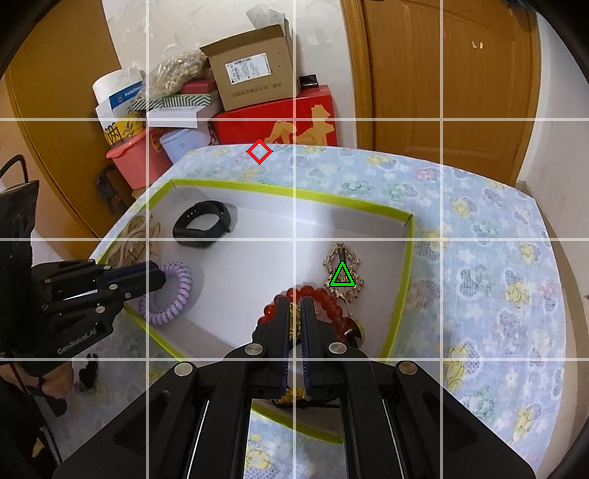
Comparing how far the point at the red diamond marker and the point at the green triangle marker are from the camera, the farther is the point at the red diamond marker.
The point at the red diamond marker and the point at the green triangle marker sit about 9.4 in from each other.
